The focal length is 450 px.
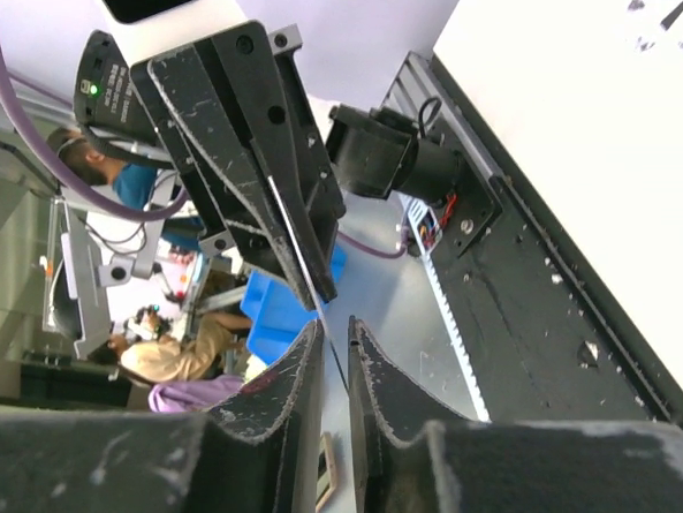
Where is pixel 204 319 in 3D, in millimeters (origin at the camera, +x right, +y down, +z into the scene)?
(-929, 431, 3058)

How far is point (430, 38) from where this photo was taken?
708 mm

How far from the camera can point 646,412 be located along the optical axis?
258mm

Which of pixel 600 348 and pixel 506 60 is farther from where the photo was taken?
pixel 506 60

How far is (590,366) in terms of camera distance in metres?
0.298

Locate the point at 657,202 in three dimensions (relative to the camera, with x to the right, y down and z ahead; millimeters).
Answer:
(203, -35, 285)

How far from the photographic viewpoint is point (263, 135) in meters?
0.184

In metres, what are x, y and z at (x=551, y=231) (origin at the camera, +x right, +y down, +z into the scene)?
(0.170, -0.021, 0.364)

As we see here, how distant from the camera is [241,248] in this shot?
0.735 ft

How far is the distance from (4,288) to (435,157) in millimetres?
5142

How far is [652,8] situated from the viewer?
316mm

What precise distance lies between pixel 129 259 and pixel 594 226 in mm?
686

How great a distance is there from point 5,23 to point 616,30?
0.727m

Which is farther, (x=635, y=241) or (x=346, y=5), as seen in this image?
(x=346, y=5)

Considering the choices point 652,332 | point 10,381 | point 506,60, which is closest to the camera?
point 652,332

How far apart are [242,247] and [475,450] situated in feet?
0.662

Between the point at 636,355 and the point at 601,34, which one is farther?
the point at 601,34

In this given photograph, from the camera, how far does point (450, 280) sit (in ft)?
1.509

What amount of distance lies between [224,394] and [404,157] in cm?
263.8

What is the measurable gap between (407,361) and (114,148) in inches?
14.13

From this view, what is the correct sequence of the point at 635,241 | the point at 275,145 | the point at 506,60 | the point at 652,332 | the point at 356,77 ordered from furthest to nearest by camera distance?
1. the point at 356,77
2. the point at 506,60
3. the point at 635,241
4. the point at 652,332
5. the point at 275,145

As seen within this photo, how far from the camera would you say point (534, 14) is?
0.449 meters

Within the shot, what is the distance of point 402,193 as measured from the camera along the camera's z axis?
491 mm
